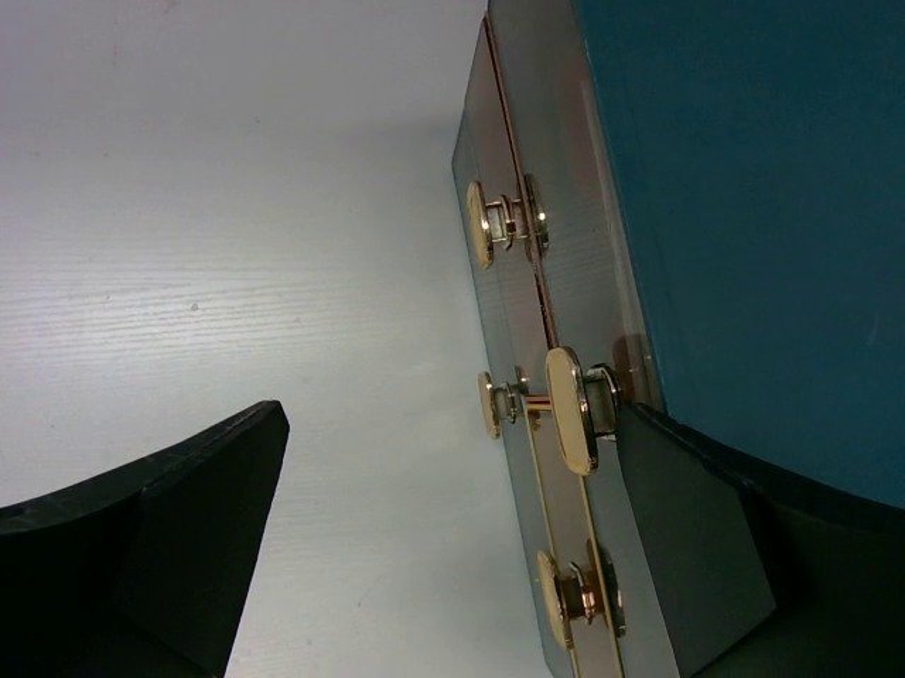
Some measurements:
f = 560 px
Need the left-right offset of the oval gold knob at pixel (570, 410) wrt the fingertips. In inches, please. Format: JSON Count right as positive.
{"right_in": 1.4}
What advance is still needed to bring the fingertips level with the teal chest at pixel (750, 212), in inches? Format: JSON
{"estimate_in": 1.3}
Need to know: does aligning with the teal chest at pixel (750, 212) require a leftward move of the jaws? Format: JSON
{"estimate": false}
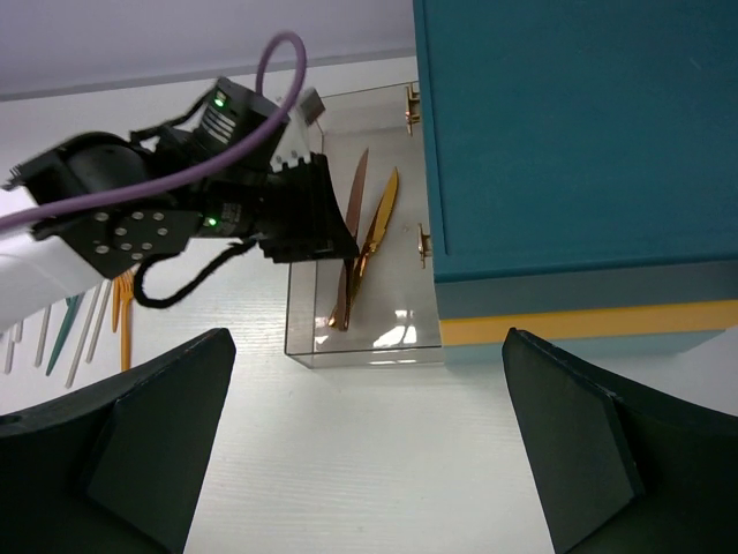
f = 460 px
Need the left-right offset of the golden utensil at pixel (381, 212) wrt the fingertips. In inches, please. Format: JSON Use signs: + is right.
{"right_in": 0.7}
What advance is still needed to bring the fingertips level with the golden utensil at pixel (381, 212), in inches? Format: JSON
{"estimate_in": 13.1}
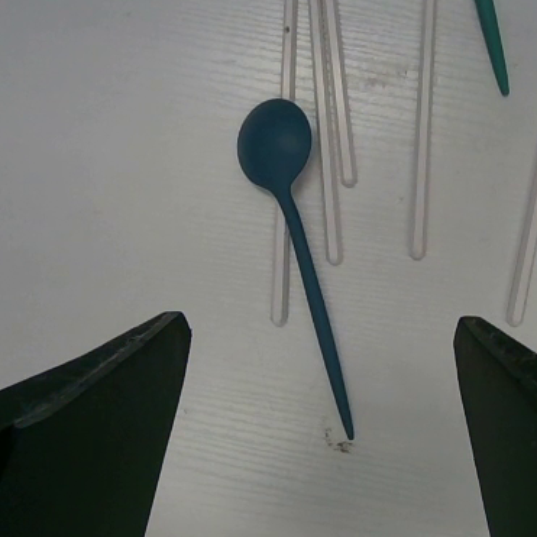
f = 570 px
Need the left-right offset of the slim dark-blue spoon at pixel (297, 246) wrt the fingertips. In inches, please. Format: JSON Count right as positive.
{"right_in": -0.7}
What advance is still needed to bring the fingertips level with the slim dark-blue spoon at pixel (297, 246), in inches? Format: JSON
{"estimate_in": 4.0}
